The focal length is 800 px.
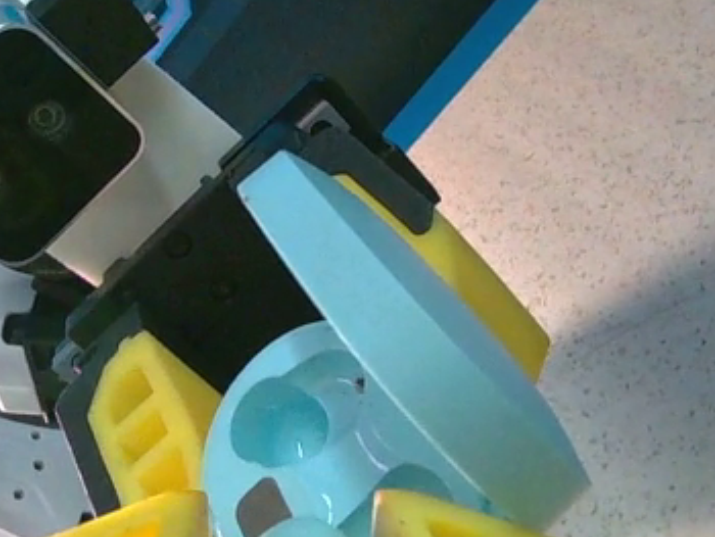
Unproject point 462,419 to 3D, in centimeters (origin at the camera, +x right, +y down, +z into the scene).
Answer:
(1.0, 1.4, 7.7)

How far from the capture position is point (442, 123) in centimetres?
66.1

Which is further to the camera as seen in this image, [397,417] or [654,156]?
[654,156]

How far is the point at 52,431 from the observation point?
42.7cm

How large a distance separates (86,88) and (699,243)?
1.177 ft

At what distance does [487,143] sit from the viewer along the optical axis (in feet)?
1.973

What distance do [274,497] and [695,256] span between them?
36.1 centimetres

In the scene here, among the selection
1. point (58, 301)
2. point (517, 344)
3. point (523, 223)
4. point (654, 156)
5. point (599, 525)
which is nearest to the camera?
point (517, 344)

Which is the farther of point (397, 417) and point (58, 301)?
point (58, 301)

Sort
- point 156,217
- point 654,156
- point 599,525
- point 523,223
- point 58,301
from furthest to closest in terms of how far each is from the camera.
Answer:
point 523,223, point 654,156, point 599,525, point 58,301, point 156,217

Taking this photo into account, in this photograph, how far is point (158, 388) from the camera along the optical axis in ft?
0.487

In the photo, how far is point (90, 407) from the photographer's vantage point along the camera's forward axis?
0.515 ft

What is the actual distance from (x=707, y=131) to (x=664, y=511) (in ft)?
0.694

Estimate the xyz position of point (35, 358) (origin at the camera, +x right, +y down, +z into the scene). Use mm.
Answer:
(-119, 33, 287)

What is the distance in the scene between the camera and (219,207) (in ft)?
0.578

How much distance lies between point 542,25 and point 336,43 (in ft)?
0.575

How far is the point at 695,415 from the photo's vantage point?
38.2 cm

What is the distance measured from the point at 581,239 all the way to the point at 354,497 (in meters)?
0.404

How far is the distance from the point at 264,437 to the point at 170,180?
8.2cm

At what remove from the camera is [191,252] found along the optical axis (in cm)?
17.8

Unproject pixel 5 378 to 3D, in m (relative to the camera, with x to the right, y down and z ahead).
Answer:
(-0.132, 0.042, 0.289)

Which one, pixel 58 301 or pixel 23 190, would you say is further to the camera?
pixel 58 301

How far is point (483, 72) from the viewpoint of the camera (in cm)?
65.4
